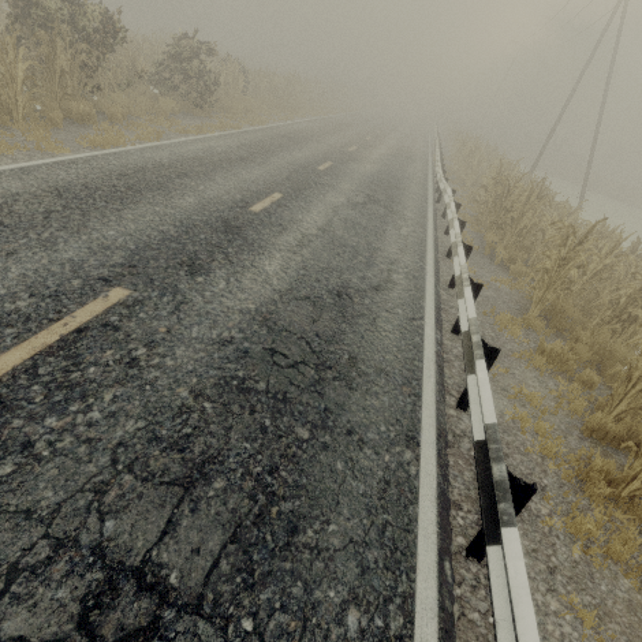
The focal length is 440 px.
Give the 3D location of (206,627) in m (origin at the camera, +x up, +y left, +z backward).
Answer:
(-1.71, 0.63, -2.33)

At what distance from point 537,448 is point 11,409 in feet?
16.8

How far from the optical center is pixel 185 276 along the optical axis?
5.64 meters

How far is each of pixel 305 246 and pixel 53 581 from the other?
6154mm

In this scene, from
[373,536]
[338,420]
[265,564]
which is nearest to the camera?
[265,564]

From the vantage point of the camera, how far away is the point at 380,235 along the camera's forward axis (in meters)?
9.71

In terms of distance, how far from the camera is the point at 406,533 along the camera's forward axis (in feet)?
10.7

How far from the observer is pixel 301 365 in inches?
185

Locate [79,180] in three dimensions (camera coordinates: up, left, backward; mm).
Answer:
(2304, 4008, -7705)

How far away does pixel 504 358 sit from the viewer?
6.67m

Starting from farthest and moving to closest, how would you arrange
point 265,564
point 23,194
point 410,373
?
point 23,194, point 410,373, point 265,564

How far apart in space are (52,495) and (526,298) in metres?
9.23

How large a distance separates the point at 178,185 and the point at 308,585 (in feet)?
26.0

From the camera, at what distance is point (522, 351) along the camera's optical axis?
675 centimetres

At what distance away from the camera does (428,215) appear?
1308 centimetres

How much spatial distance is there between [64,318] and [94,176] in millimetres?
4771

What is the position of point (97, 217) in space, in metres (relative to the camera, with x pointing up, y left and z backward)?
(1.44, 3.16, -6.51)

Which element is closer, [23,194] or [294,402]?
[294,402]

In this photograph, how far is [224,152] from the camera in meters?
12.4

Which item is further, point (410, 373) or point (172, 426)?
point (410, 373)

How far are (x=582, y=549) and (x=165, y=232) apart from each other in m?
6.43

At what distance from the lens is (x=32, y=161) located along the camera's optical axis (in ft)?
26.5

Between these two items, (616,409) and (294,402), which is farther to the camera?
(616,409)
